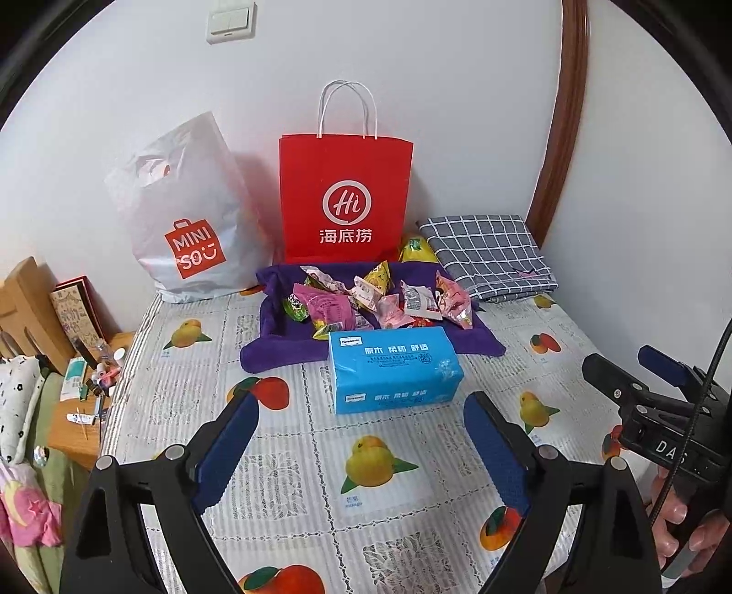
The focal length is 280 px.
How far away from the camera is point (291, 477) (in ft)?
0.84

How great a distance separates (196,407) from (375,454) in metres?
0.23

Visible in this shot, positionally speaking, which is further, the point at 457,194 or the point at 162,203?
the point at 457,194

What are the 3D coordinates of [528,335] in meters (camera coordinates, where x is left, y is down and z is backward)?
(-0.317, 0.034, -0.465)

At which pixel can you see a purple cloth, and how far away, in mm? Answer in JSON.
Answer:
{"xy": [269, 352], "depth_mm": 356}

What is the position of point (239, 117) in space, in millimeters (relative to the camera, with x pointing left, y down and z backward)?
(226, -371, -389)

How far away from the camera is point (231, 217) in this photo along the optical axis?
38.8 centimetres

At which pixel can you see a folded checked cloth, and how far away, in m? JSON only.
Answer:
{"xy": [489, 256], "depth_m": 0.597}

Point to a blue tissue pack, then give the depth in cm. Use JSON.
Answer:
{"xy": [393, 370], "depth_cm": 31.0}

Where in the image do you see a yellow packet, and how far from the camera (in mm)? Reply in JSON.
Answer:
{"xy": [416, 249], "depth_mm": 578}

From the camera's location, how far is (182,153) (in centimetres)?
27.7

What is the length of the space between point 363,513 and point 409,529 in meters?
0.05

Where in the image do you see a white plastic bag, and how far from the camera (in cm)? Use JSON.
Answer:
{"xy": [183, 219], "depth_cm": 35.8}

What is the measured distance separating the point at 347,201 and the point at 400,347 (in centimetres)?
27.4

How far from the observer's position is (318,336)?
366 mm

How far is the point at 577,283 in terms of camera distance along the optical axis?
60.9cm

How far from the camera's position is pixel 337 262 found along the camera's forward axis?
534 mm

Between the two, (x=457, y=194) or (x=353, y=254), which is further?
(x=457, y=194)

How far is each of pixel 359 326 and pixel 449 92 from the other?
528 mm

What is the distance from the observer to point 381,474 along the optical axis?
0.879 feet

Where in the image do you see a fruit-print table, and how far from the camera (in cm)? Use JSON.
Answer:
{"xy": [374, 503], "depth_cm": 24.2}

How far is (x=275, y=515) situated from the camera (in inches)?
8.67

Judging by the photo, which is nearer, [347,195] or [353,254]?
[347,195]
